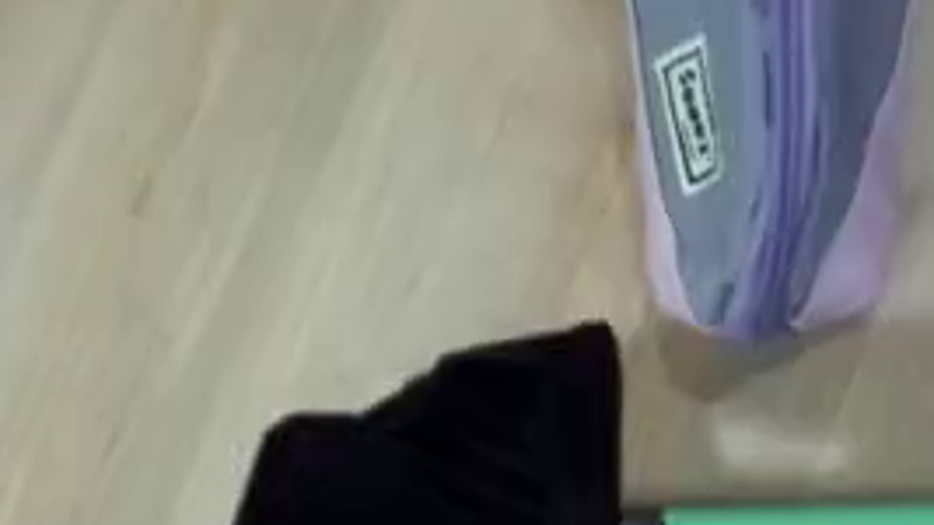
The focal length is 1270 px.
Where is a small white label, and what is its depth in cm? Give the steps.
Pixel: (694, 113)
Opposite edges: (678, 45), (697, 188)
Apparent size = sqrt((697 - 678)^2 + (188 - 45)^2) = 144 px
Physical size ≈ 3.9 cm
Depth = focal length * physical size / apparent size = 1270 * 3.9 / 144 = 34.4 cm
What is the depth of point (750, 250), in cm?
33.1
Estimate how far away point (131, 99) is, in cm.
43.3
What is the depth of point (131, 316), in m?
0.422
